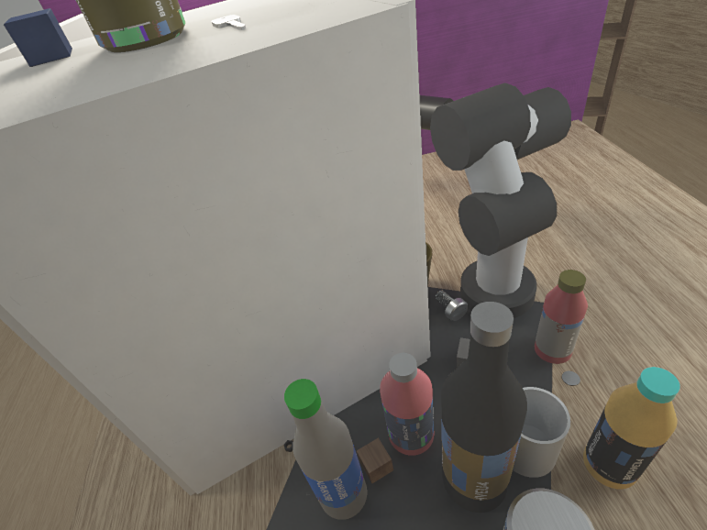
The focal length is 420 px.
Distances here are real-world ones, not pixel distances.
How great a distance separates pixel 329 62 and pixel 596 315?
0.572 meters

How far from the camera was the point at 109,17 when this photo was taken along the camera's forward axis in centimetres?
33.2

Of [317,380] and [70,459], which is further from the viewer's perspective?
[70,459]

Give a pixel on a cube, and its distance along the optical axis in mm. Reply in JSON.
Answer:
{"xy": [38, 37], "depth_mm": 359}

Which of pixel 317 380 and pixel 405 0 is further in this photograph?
pixel 317 380

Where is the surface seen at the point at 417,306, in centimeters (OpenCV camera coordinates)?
(8.5, 5.5, 55.9)

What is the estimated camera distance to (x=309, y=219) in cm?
39.7

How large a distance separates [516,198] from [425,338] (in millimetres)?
230

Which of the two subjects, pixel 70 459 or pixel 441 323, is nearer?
pixel 441 323

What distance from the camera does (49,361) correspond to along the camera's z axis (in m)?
0.352

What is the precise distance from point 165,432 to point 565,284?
497mm

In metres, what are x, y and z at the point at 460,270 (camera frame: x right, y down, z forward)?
(0.197, 0.011, 0.780)

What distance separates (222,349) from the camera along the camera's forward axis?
434 millimetres

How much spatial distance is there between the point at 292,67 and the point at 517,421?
0.342 metres

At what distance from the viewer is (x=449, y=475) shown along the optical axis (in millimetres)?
466

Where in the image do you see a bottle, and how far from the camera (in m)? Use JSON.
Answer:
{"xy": [407, 405], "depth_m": 0.472}

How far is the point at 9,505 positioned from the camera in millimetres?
1402

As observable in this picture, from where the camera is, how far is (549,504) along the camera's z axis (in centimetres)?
38.9

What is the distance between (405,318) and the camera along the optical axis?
0.560 meters
